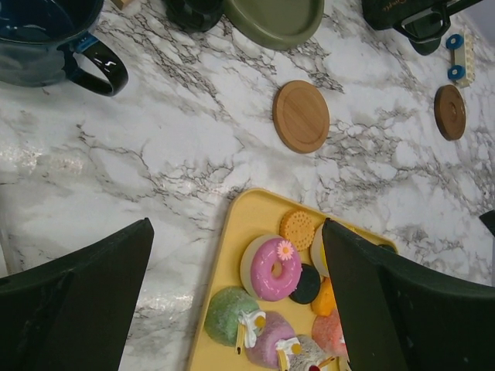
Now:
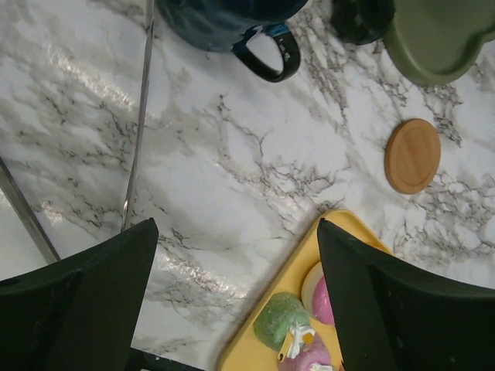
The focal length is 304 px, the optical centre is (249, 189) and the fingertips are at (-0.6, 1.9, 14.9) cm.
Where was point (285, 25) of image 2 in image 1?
[92, 37]
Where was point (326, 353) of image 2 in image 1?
[287, 327]
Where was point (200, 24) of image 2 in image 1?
[2, 62]
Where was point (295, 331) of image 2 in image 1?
[245, 320]
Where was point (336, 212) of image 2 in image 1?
[245, 193]
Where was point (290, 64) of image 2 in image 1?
[116, 72]
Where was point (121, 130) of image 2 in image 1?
out of view
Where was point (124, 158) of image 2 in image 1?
out of view
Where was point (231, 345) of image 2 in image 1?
[190, 361]
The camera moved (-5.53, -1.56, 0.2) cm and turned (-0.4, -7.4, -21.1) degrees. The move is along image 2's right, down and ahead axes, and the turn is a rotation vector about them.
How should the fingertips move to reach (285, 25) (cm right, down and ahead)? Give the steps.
In image 1: (92, 37)
Lens distortion: small
Corrected for the turn = (92, 37) rotated by (0.4, 7.4, 21.1) degrees = (199, 3)
Parallax in x = 199 - 285 = -86 px
Pixels from centre = 199 - 249 = -50 px
Depth = (focal length * move right - pixels from centre * move ahead) / parallax = (304 * (-5.53) - (-50) * 0.2) / (-86) = (-1681.12 - (-10)) / (-86) = -1671.12 / (-86) = 19.4 cm
Right of the camera = (x - centre x) * depth / focal length = (285 - 249) * 19.4 / 304 = 2.3 cm
Down from the camera = (y - centre y) * depth / focal length = (25 - 189) * 19.4 / 304 = -10.5 cm
Offset = (right, down, depth) - fingertips = (2.3, -10.5, 19.4) - (-0.6, 1.9, 14.9) = (2.9, -12.4, 4.5) cm
Between the fingers? no
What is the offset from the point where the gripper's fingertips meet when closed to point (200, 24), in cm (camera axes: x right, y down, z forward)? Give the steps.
In image 1: (2, 62)
Lens distortion: small
Corrected for the turn = (2, 62) rotated by (0.4, 7.4, 21.1) degrees = (115, 2)
Parallax in x = 115 - 200 = -85 px
Pixels from centre = 115 - 249 = -134 px
Depth = (focal length * move right - pixels from centre * move ahead) / parallax = (304 * (-5.53) - (-134) * 0.2) / (-85) = (-1681.12 - (-26.8)) / (-85) = -1654.32 / (-85) = 19.5 cm
Right of the camera = (x - centre x) * depth / focal length = (200 - 249) * 19.5 / 304 = -3.1 cm
Down from the camera = (y - centre y) * depth / focal length = (24 - 189) * 19.5 / 304 = -10.6 cm
Offset = (right, down, depth) - fingertips = (-3.1, -10.6, 19.5) - (-0.6, 1.9, 14.9) = (-2.5, -12.5, 4.6) cm
Between the fingers? no
